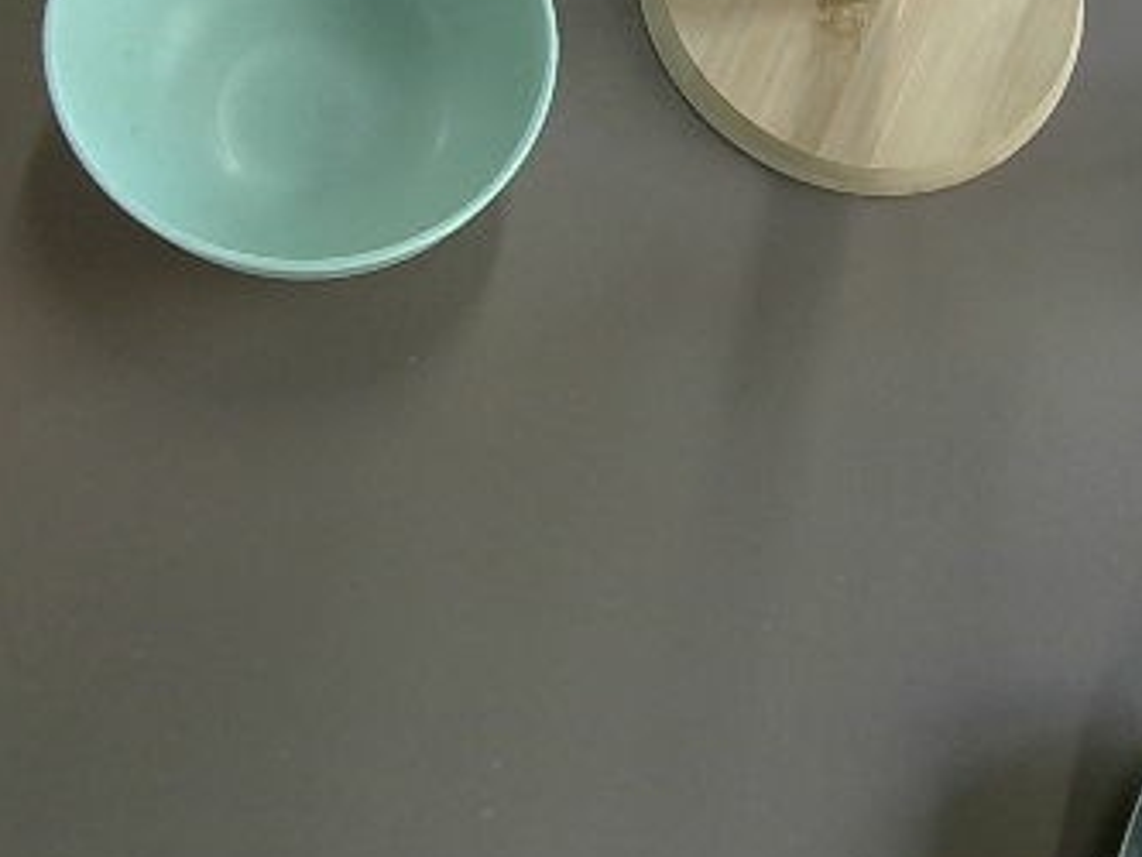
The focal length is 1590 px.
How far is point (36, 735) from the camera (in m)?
0.41
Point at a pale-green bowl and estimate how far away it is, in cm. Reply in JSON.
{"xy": [303, 25], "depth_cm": 47.4}
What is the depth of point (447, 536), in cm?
44.6
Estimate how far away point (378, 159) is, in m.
0.47
